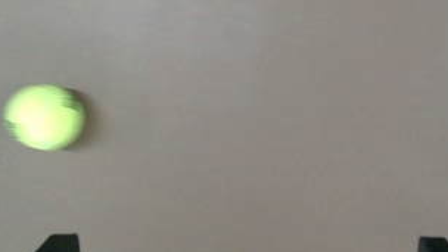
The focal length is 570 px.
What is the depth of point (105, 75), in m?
0.630
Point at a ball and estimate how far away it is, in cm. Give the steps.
Position in the image: (42, 114)
Edge pixels: (3, 117), (84, 117)
Apparent size = 84 - 3 = 81 px
Actual size ≈ 8.1 cm
Depth = focal length * actual size / apparent size = 570 * 8.1 / 81 = 57.0 cm
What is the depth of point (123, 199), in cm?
62.5
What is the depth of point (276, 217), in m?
0.607
